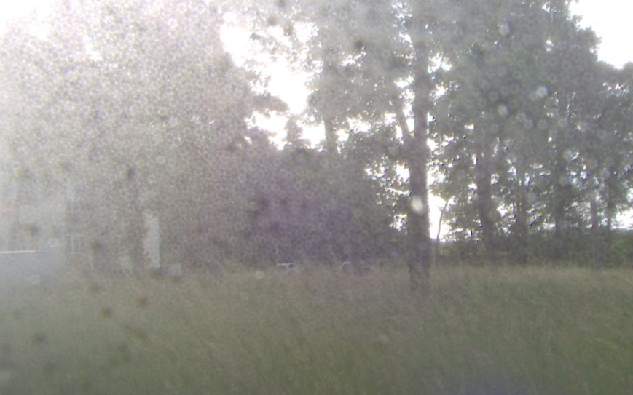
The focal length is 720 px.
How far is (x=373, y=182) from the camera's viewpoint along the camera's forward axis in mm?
20998

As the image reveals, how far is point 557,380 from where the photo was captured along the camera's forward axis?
4008 millimetres

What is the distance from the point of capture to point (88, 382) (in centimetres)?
497

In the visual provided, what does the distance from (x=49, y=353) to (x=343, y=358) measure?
2442mm

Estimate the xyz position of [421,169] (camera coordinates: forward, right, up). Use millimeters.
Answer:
(19632, 2912, 718)

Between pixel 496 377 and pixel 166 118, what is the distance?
26226 millimetres

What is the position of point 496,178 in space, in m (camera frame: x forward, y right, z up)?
(49.68, 12.62, 1.27)

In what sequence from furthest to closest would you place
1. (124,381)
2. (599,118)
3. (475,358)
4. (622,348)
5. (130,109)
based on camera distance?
1. (599,118)
2. (130,109)
3. (124,381)
4. (622,348)
5. (475,358)

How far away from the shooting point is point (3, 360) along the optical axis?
20.7 ft

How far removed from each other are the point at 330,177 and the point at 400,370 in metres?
17.8

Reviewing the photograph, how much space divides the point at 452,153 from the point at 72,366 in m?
16.3

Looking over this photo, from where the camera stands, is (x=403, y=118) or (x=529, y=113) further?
(x=403, y=118)

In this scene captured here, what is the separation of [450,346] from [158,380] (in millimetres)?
2015

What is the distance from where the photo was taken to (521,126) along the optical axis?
20296 millimetres

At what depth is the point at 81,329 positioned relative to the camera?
208 inches

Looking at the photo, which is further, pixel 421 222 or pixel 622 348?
pixel 421 222

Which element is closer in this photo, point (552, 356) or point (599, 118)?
point (552, 356)

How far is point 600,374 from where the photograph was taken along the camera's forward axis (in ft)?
11.7

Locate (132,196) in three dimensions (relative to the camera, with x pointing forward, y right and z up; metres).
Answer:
(26.04, -6.50, -0.02)

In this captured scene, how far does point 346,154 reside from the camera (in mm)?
20073

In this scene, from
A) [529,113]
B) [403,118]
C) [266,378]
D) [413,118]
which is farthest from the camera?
[413,118]

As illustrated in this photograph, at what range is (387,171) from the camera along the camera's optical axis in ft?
73.6

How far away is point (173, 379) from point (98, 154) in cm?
1336
